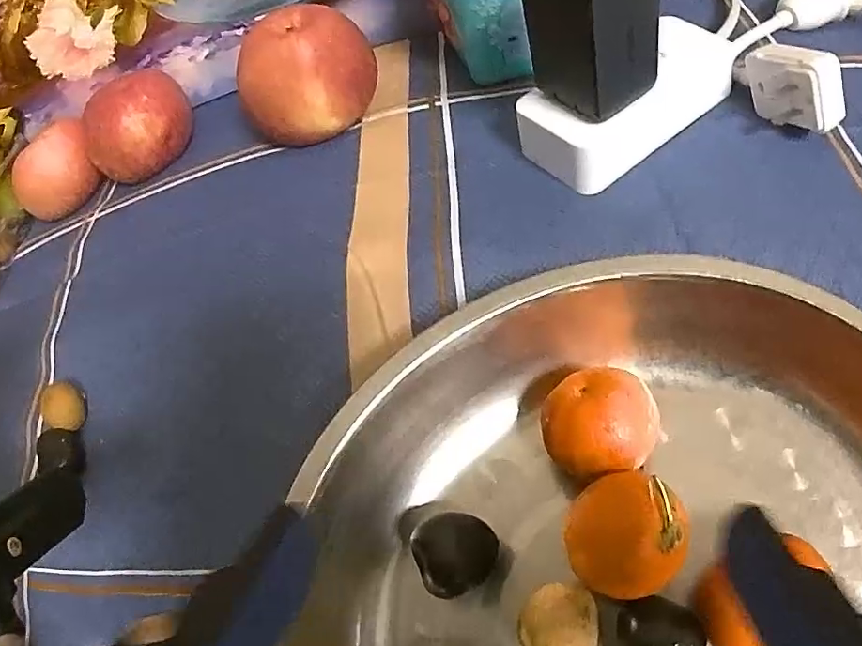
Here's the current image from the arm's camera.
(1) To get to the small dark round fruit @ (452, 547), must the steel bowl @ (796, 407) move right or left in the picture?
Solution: left
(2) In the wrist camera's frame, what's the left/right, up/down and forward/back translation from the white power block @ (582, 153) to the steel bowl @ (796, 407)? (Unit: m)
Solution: 0.069 to the right, 0.101 down and 0.045 back
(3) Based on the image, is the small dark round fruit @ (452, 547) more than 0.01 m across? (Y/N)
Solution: Y.
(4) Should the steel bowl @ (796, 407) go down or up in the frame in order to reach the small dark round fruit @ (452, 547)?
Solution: down
